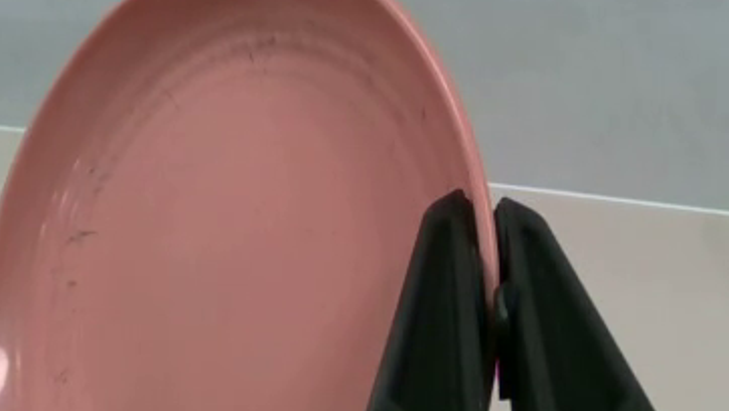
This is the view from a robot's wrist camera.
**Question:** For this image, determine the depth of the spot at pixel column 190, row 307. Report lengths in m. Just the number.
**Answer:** 0.179

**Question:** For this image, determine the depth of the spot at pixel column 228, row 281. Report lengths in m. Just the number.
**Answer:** 0.174

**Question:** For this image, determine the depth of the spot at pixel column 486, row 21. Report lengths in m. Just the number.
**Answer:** 0.644

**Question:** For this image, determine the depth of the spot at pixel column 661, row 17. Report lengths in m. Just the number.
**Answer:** 0.569

